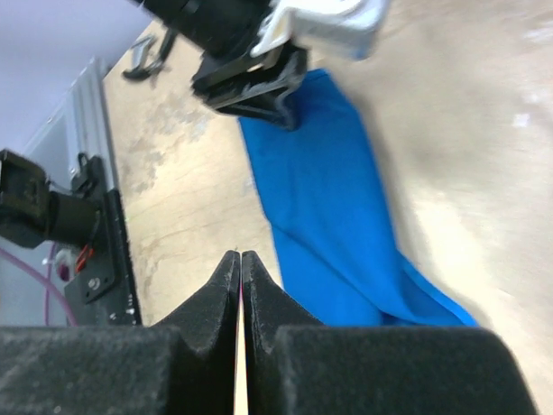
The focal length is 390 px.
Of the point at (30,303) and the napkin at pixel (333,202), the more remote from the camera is the point at (30,303).
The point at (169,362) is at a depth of 0.033 m.
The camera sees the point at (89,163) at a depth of 0.532 m.
